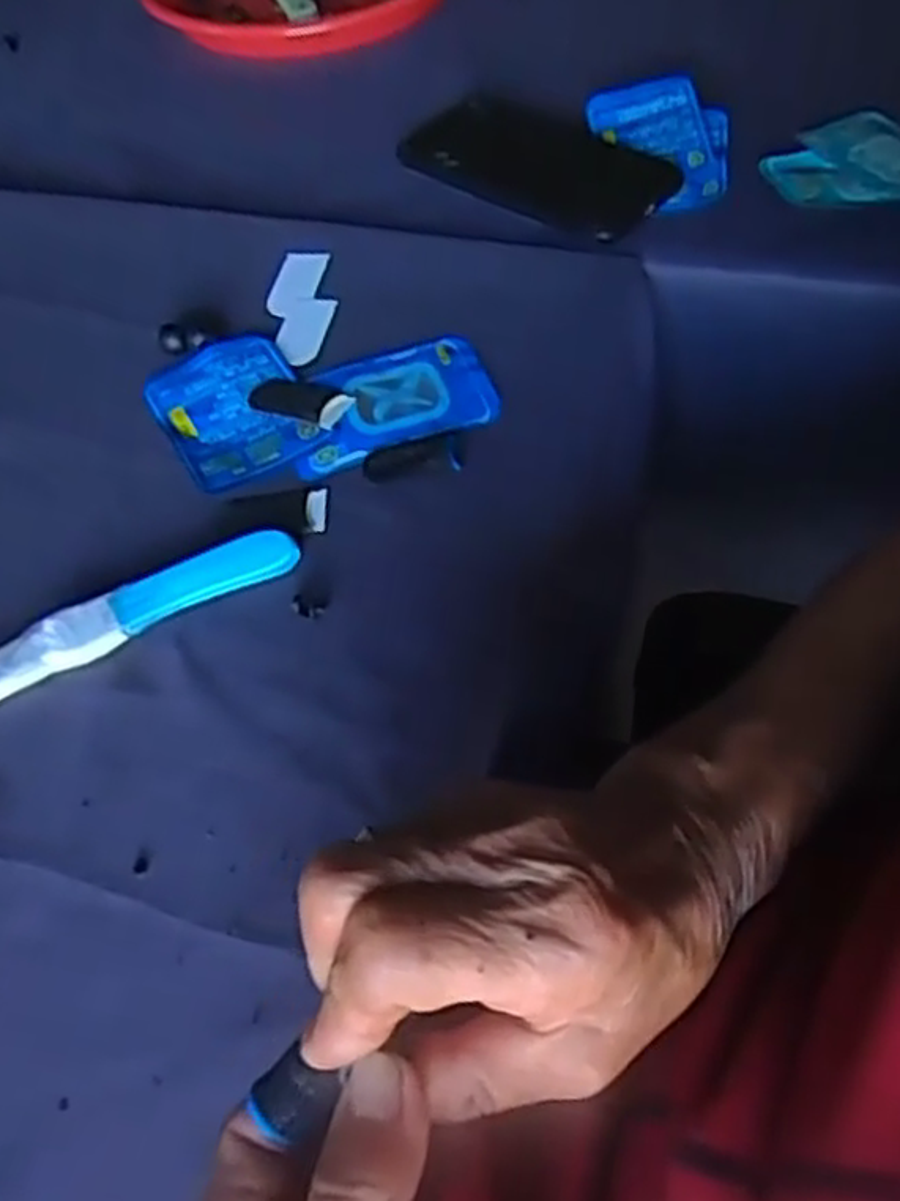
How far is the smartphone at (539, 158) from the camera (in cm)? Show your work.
Edges: (423, 122), (652, 212)
Physical size across the view: about 14.1 cm
Size in the image = sqrt((652 - 423)^2 + (212 - 122)^2) = 246 px
Focal length: about 1060 px
Distance = focal length * physical size / size in the image = 1060 * 14.1 / 246 = 60.8 cm
